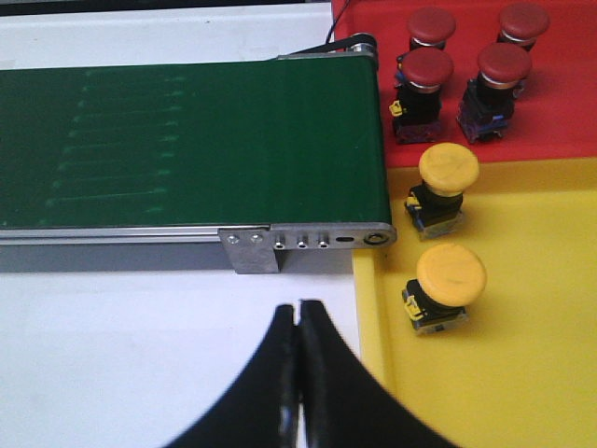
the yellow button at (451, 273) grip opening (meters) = 0.037
